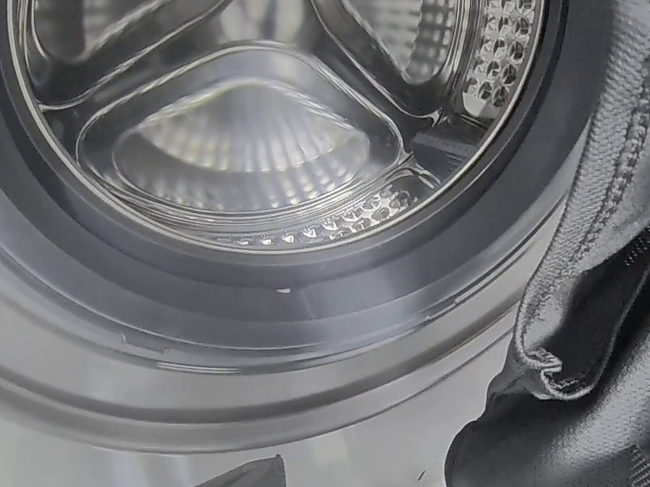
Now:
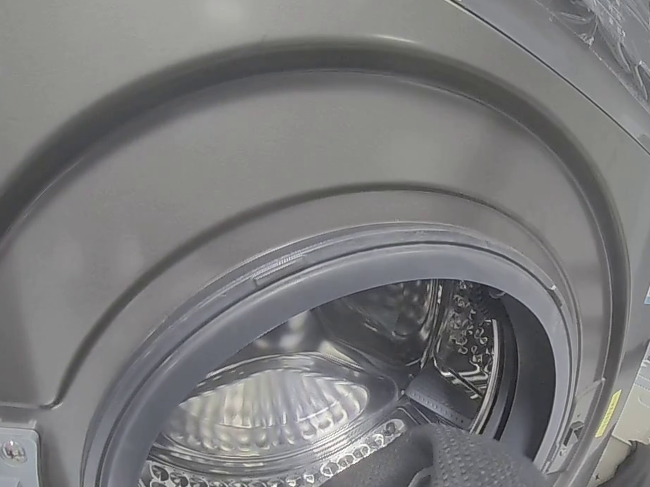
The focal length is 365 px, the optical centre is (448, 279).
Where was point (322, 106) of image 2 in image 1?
out of view
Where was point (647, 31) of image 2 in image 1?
out of view
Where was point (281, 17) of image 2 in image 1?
out of view
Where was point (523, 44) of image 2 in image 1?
out of view
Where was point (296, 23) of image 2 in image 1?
out of view
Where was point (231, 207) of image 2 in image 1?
out of view
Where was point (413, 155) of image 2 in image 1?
out of view
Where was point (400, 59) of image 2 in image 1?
out of view
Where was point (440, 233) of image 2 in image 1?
out of view
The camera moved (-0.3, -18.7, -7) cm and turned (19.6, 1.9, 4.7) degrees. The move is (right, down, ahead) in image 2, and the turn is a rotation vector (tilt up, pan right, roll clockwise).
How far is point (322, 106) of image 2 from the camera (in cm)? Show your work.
Match in image 1: out of view, so can't triangulate
Estimated depth ≈ 12.0 cm
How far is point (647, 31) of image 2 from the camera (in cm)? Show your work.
Match in image 1: out of view, so can't triangulate
Estimated depth ≈ 20.6 cm
